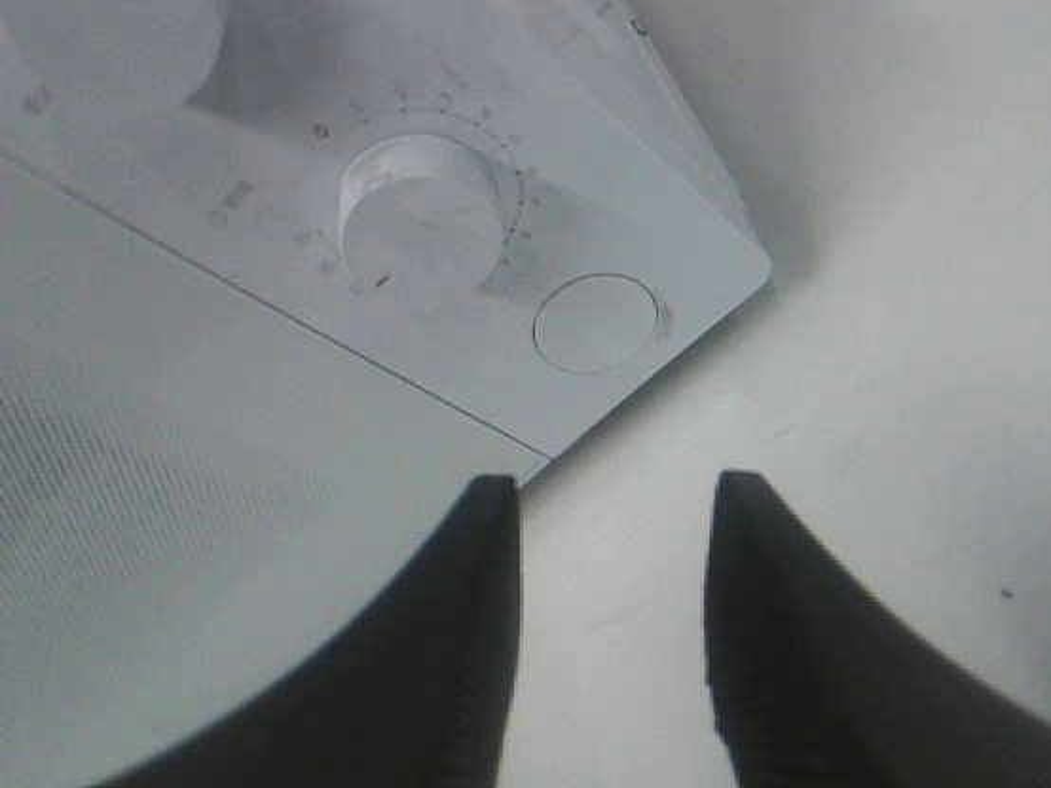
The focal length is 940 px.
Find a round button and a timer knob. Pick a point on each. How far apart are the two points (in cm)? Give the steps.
Round button: pixel (596, 323), depth ≈ 26.1 cm
Timer knob: pixel (420, 207), depth ≈ 20.8 cm
Difference across the image ≈ 4.7 cm
Depth difference = 26.1 - 20.8 = 5.3 cm
Distance = √(difference across the image² + depth difference²) = √(4.7² + 5.3²) = 7.1 cm
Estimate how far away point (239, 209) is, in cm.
21.8
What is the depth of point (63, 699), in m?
0.308
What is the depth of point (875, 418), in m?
0.239
